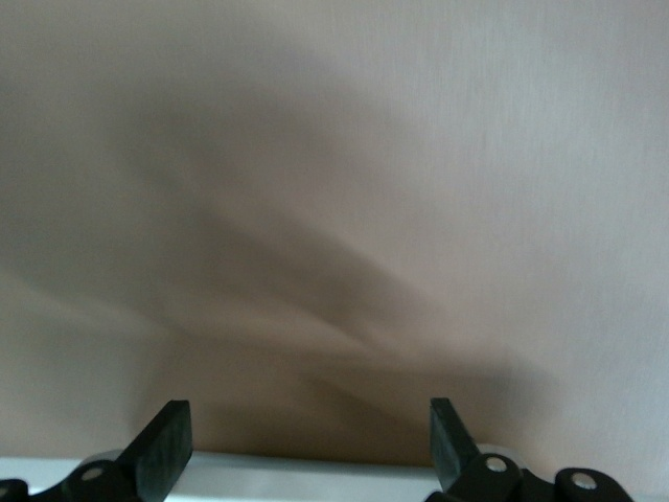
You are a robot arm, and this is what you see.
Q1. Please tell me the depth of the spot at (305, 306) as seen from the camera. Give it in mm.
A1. 203 millimeters

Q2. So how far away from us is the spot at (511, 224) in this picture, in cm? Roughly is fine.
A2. 18 centimeters

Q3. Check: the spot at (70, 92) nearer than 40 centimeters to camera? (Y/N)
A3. Y

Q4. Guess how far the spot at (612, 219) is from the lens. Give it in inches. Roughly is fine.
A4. 7 inches

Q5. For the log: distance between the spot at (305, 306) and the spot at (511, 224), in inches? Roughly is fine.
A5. 4 inches

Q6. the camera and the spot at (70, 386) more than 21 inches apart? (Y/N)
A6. N

